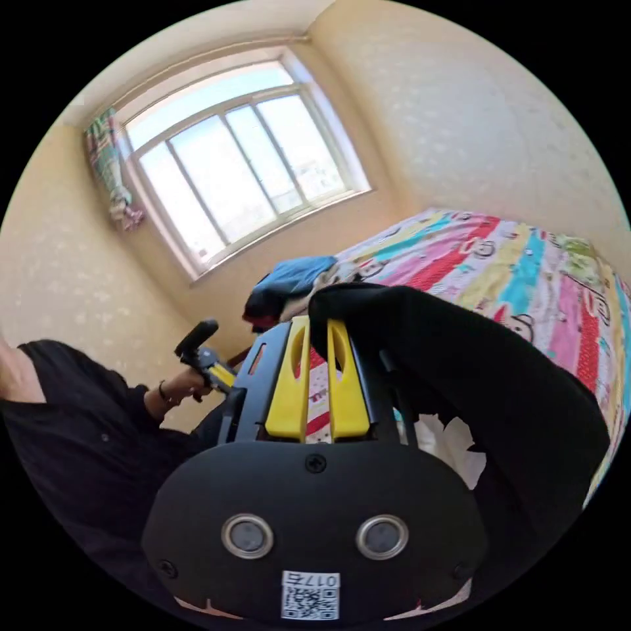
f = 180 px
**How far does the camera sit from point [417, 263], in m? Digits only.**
0.661

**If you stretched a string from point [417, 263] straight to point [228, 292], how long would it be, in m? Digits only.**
1.265

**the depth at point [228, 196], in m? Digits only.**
1.113

